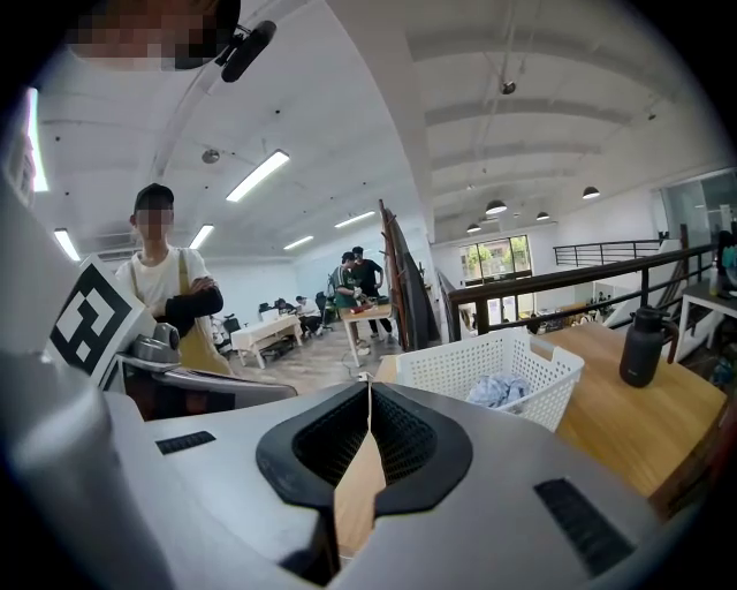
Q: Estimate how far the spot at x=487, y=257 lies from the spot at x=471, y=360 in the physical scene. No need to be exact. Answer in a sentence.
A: A straight line from the spot at x=471, y=360 to the spot at x=487, y=257 would be 7.1 metres long.
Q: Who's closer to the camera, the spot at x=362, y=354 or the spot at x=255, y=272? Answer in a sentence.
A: Between the spot at x=362, y=354 and the spot at x=255, y=272, the one closer to the camera is the spot at x=362, y=354.
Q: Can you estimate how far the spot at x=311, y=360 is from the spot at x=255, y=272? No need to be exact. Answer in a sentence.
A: The actual distance between the spot at x=255, y=272 and the spot at x=311, y=360 is close to 3.9 metres.
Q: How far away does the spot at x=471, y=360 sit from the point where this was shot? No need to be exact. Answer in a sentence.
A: The photo places the spot at x=471, y=360 at a depth of 0.4 metres.
